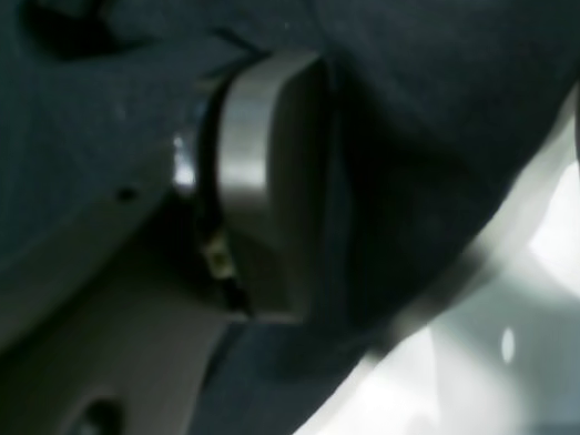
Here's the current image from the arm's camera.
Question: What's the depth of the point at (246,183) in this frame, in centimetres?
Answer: 8.6

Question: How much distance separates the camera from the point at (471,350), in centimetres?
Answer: 12.7

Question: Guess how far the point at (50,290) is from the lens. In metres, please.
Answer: 0.073

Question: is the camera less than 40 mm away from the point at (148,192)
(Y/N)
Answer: N

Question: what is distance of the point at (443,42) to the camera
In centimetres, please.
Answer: 10.2

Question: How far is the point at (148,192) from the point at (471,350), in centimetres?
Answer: 7.6

